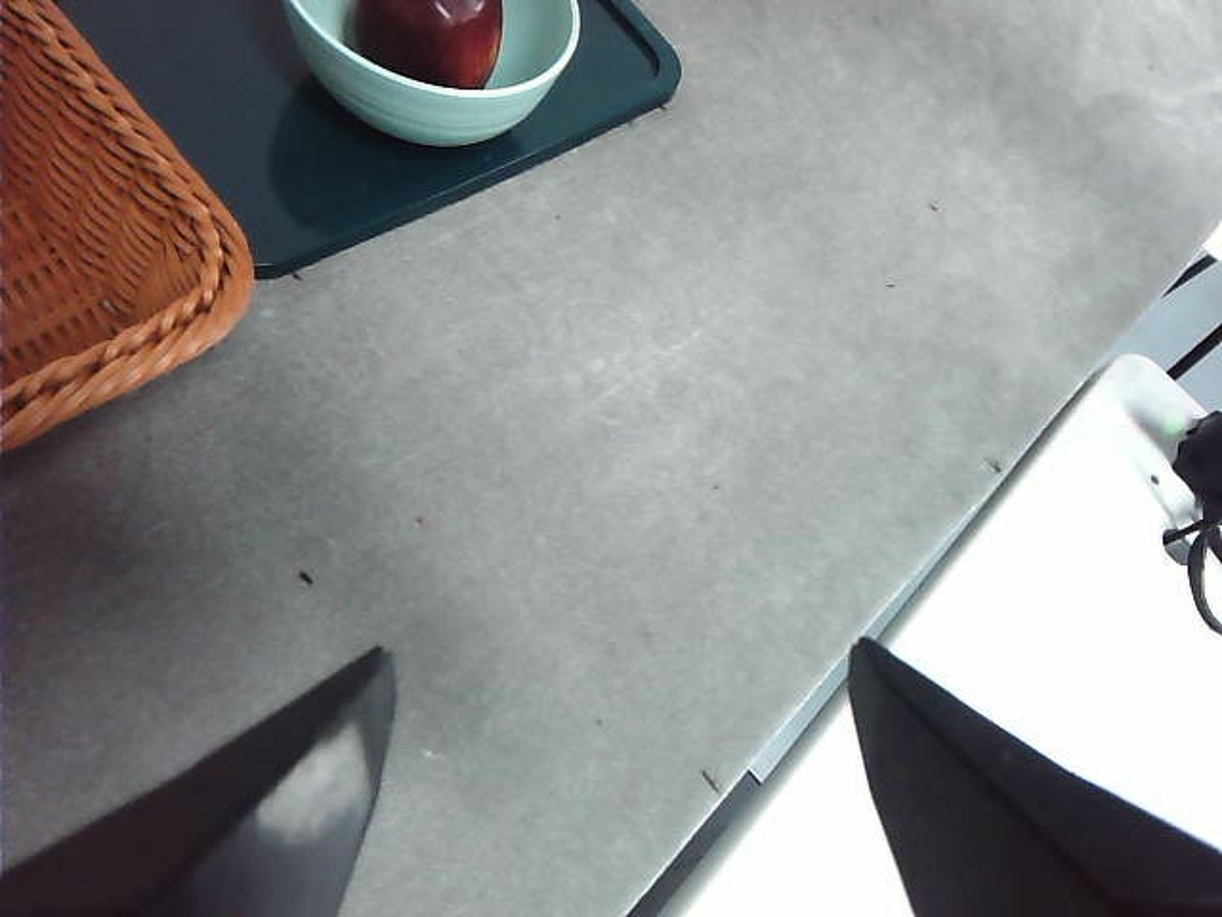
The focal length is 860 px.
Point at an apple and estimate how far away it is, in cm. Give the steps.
Location: (443, 42)
Edges: (358, 44), (499, 44)
Size in the image = 499 - 358 = 141 px
True size: about 5.9 cm
Depth = focal length * true size / size in the image = 860 * 5.9 / 141 = 36.0 cm
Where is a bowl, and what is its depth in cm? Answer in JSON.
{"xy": [422, 113], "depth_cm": 34.3}
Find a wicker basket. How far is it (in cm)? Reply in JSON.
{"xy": [125, 258], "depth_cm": 28.8}
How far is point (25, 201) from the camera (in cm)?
30.3
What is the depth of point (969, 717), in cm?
9.7
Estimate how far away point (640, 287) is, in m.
0.396
